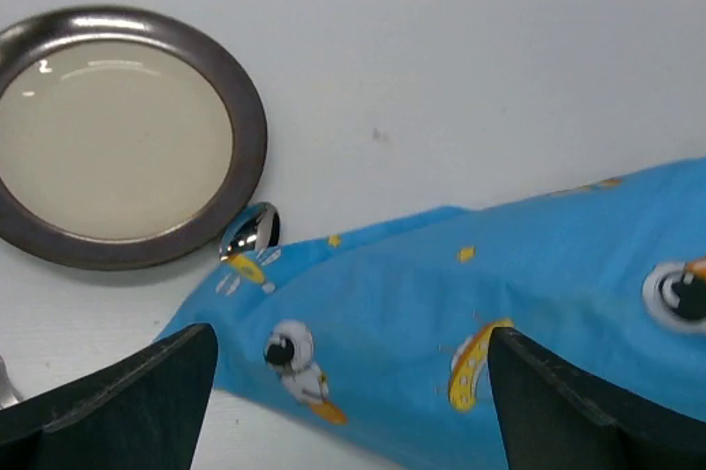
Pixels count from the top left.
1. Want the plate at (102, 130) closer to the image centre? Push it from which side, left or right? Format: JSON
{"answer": "left"}
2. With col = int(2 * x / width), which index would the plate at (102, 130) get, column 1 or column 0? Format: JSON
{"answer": "column 0"}
